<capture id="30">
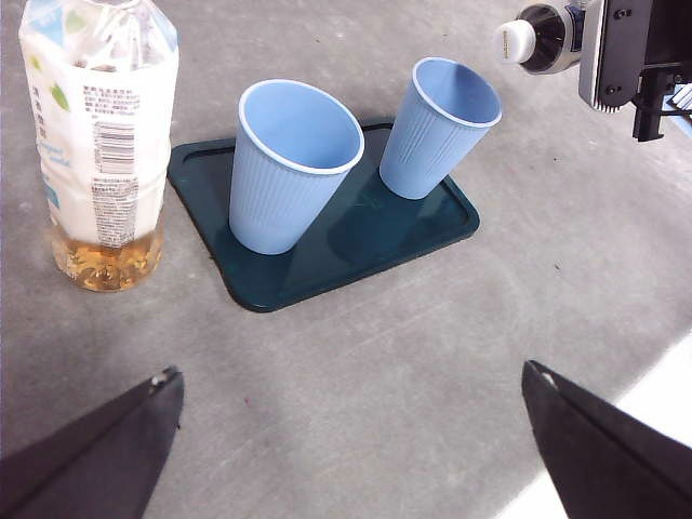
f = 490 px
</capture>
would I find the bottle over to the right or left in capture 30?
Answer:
left
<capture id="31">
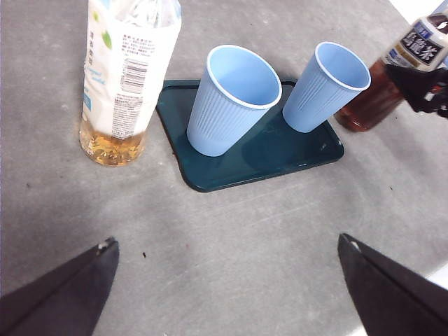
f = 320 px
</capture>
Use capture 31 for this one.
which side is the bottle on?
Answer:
left
